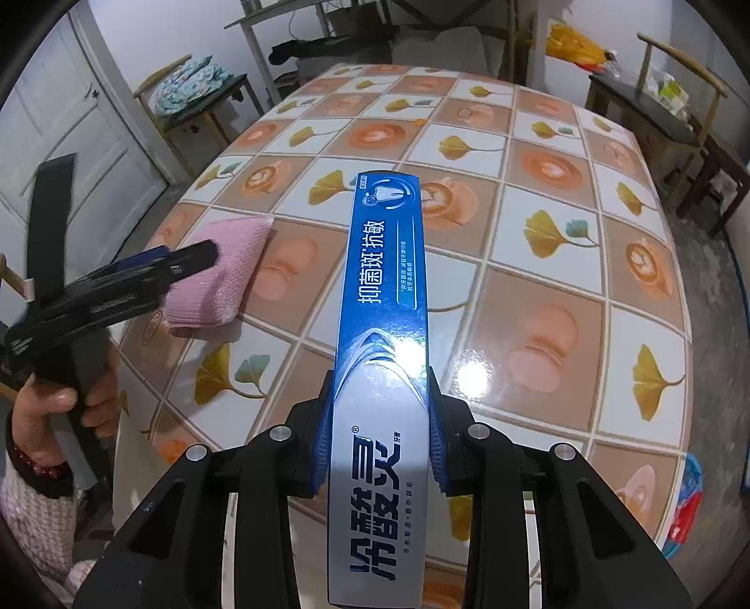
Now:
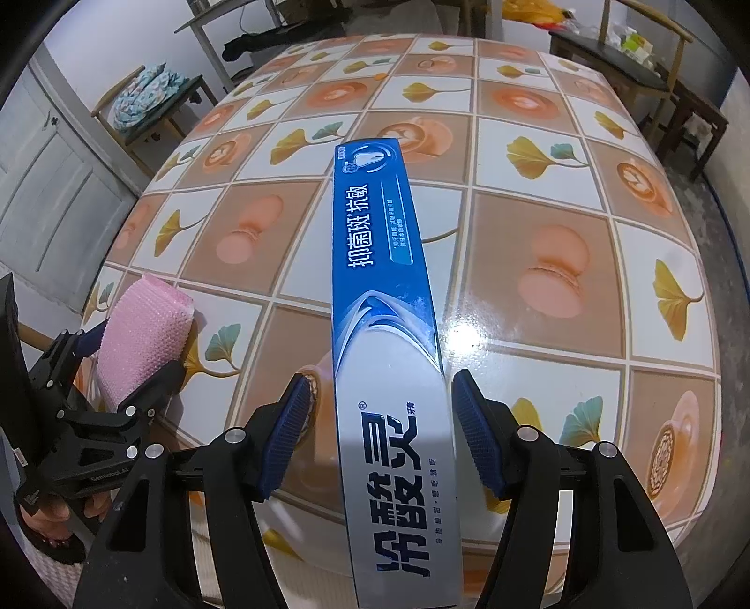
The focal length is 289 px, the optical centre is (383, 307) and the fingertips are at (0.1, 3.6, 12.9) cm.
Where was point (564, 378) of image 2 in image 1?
[531, 441]
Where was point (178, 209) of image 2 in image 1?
[217, 228]
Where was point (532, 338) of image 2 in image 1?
[510, 406]
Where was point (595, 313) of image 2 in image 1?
[571, 390]
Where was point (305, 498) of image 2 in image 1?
[306, 504]
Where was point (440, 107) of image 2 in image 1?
[472, 168]
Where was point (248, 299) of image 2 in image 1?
[279, 335]
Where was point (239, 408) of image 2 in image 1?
[261, 427]
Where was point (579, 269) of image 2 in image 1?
[566, 350]
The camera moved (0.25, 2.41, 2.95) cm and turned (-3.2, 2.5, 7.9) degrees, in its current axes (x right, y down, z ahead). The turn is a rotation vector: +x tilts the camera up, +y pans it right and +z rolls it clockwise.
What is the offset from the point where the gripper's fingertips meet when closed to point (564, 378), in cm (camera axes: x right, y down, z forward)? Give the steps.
In image 1: (531, 441)
Lens distortion: too large to triangulate
Depth ≈ 11.4 cm
Right of the camera ≈ 8.5 cm
Down from the camera ≈ 3.3 cm
Offset = (right, down, depth) - fingertips = (8.5, 3.3, 11.4) - (0.1, 3.6, 12.9) = (8.4, -0.3, -1.5) cm
Is that point where the fingertips would close? no
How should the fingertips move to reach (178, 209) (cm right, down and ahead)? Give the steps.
In image 1: (217, 228)
Lens distortion: too large to triangulate
Depth ≈ 21.7 cm
Right of the camera ≈ -20.0 cm
Down from the camera ≈ -9.6 cm
Offset = (right, down, depth) - fingertips = (-20.0, -9.6, 21.7) - (0.1, 3.6, 12.9) = (-20.1, -13.2, 8.8) cm
Is that point where the fingertips would close? no
